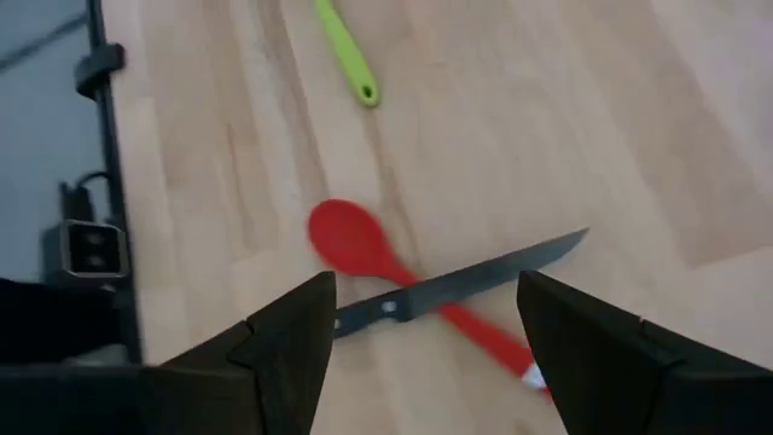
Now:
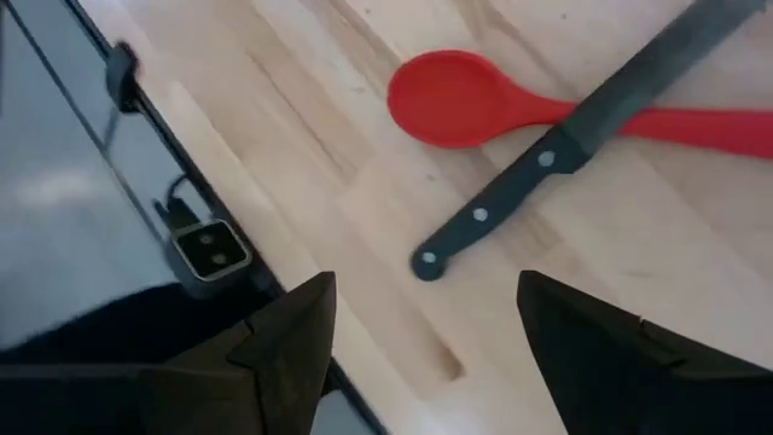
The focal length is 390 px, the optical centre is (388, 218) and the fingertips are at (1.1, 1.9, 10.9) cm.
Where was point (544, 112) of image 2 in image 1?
[399, 277]
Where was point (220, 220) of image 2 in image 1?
[115, 227]
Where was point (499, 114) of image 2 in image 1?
[373, 263]
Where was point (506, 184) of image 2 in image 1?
[359, 310]
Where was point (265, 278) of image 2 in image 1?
[126, 298]
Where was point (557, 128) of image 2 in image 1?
[403, 290]
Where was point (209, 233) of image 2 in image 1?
[100, 234]
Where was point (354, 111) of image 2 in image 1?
[282, 208]
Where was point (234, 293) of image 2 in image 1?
[90, 302]
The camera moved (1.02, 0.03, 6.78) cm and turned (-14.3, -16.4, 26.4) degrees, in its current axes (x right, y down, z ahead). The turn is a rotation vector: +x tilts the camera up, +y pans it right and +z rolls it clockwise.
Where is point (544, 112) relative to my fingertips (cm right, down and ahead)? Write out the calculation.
In image 1: (399, 277)
Lens distortion: small
Corrected for the turn = (399, 277) rotated by (14.3, 16.4, -26.4) degrees = (515, 144)
Parallax in y = 144 - 112 = 32 px
Pixels from centre = 144 - 218 = -74 px
Depth = (focal length · move down - pixels from centre · move ahead) / parallax = (390 · 0.03 - (-74) · 6.78) / 32 = (11.7 - (-501.72)) / 32 = 513.42 / 32 = 16.0 cm
Right of the camera = (x - centre x) · depth / focal length = (544 - 388) · 16.0 / 390 = 6.4 cm
Down from the camera = (y - centre y) · depth / focal length = (112 - 218) · 16.0 / 390 = -4.3 cm
Offset = (right, down, depth) - fingertips = (6.4, -4.3, 16.0) - (1.1, 1.9, 10.9) = (5.3, -6.2, 5.1) cm
Would closing now pinch that exact spot? no
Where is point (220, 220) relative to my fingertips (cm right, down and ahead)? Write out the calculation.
In image 1: (115, 227)
Lens distortion: small
Corrected for the turn = (115, 227) rotated by (14.3, 16.4, -26.4) degrees = (262, 218)
Parallax in x = 262 - 220 = 42 px
Pixels from centre = 262 - 388 = -126 px
Depth = (focal length · move right - pixels from centre · move ahead) / parallax = (390 · 1.02 - (-126) · 6.78) / 42 = (397.8 - (-854.28)) / 42 = 1252.08 / 42 = 29.8 cm
Right of the camera = (x - centre x) · depth / focal length = (220 - 388) · 29.8 / 390 = -12.8 cm
Down from the camera = (y - centre y) · depth / focal length = (220 - 218) · 29.8 / 390 = 0.2 cm
Offset = (right, down, depth) - fingertips = (-12.8, 0.2, 29.8) - (1.1, 1.9, 10.9) = (-13.9, -1.7, 18.9) cm
Would closing now pinch that exact spot? no
